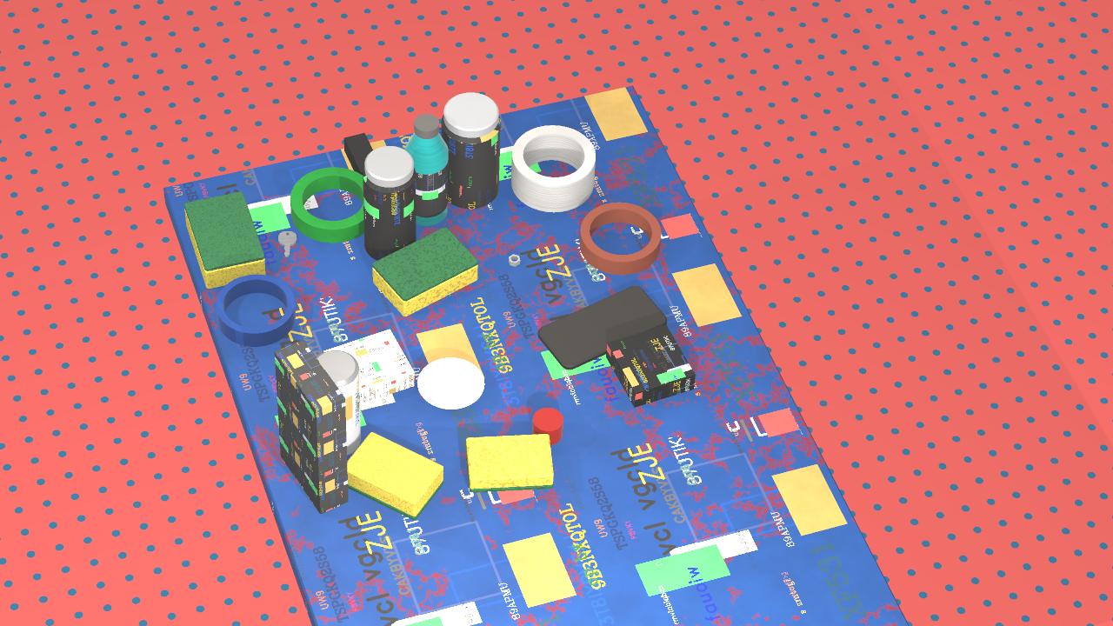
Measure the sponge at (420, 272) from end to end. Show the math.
True span ≈ 11.5 cm
Endpoints: (382, 292), (467, 250)
Span in pixels = √((467 − 382)² + (292 − 250)²) = 95 px
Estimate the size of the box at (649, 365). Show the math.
True span ≈ 8.4 cm
Endpoints: (616, 376), (684, 355)
Span in pixels = √((684 − 616)² + (376 − 355)²) = 71 px
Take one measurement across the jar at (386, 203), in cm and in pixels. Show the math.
True span ≈ 6.1 cm
Endpoints: (363, 203), (415, 203)
Span in pixels = 415 − 363 = 52 px
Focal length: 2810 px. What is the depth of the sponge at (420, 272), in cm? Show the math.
Distance from the camera = focal length × true span ÷ span in pixels = 2810 × 11.5 ÷ 95 = 340.2 cm
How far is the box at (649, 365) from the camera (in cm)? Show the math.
Distance from the camera = focal length × true span ÷ span in pixels = 2810 × 8.4 ÷ 71 = 332.5 cm
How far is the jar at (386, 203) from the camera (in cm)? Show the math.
Distance from the camera = focal length × true span ÷ span in pixels = 2810 × 6.1 ÷ 52 = 329.6 cm
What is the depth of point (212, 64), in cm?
447.4
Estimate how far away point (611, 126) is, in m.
3.568
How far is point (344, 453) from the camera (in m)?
3.093
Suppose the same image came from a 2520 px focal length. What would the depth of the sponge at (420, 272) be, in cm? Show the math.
Distance from the camera = focal length × true span ÷ span in pixels = 2520 × 11.5 ÷ 95 = 305.1 cm
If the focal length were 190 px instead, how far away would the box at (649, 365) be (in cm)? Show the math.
Distance from the camera = focal length × true span ÷ span in pixels = 190 × 8.4 ÷ 71 = 22.5 cm
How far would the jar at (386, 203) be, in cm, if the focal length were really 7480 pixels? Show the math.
Distance from the camera = focal length × true span ÷ span in pixels = 7480 × 6.1 ÷ 52 = 877.5 cm
